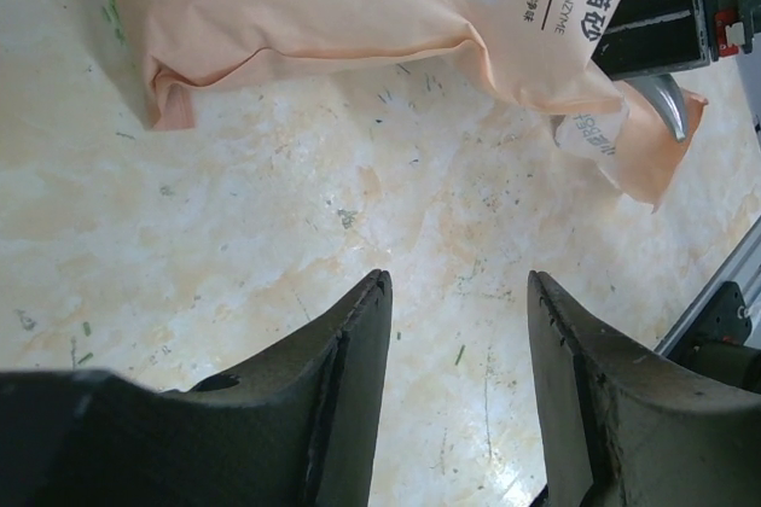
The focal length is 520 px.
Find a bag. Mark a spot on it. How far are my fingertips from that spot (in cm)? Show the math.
Where the fingertips would meet: at (459, 285), depth ≈ 14.9 cm
Bag: at (256, 5), depth ≈ 21.0 cm
Ahead = object depth − fingertip depth = 21.0 − 14.9 = 6.1 cm
Right of the fingertips ≈ -8.2 cm
Down from the fingertips ≈ -10.5 cm
Straight-line distance = √(ahead² + right² + down²) = √(6.1² + (-8.2)² + (-10.5)²) = 14.7 cm
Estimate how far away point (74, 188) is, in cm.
23.4
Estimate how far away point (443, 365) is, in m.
0.349
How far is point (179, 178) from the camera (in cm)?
25.8
